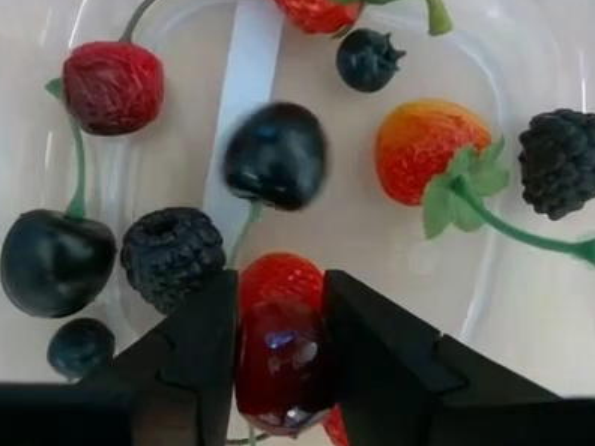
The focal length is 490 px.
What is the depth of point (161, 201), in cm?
12.8
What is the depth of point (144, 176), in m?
0.128
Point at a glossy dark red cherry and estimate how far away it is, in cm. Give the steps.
Position in the image: (284, 355)
Edge pixels: (284, 301), (284, 434)
Apparent size = 434 − 301 = 133 px
Physical size ≈ 2.3 cm
Distance = focal length × physical size ÷ apparent size = 490 × 2.3 ÷ 133 = 8.5 cm
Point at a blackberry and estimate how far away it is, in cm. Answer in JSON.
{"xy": [576, 143], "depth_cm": 11.2}
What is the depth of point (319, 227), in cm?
12.6
